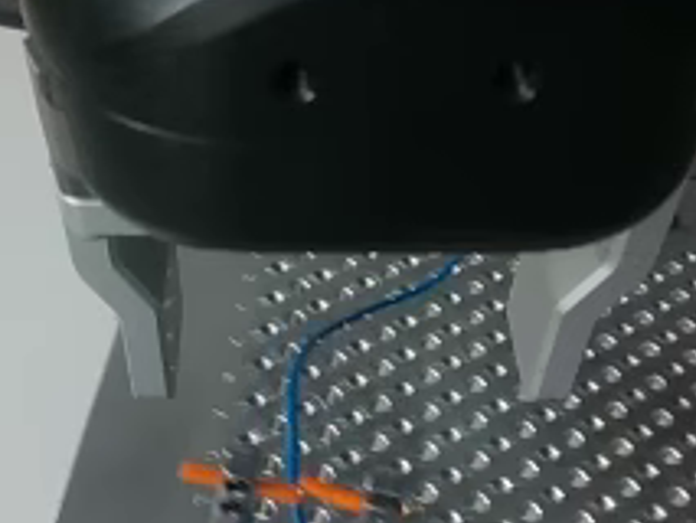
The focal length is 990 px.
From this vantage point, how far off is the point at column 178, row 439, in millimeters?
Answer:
374 mm, roughly.
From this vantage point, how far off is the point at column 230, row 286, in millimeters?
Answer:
439 mm, roughly.
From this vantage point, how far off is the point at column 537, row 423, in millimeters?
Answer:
413 mm, roughly.
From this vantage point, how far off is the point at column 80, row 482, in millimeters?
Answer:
352 mm, roughly.
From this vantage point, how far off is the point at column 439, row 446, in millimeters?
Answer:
395 mm, roughly.
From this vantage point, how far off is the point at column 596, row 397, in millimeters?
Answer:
430 mm, roughly.
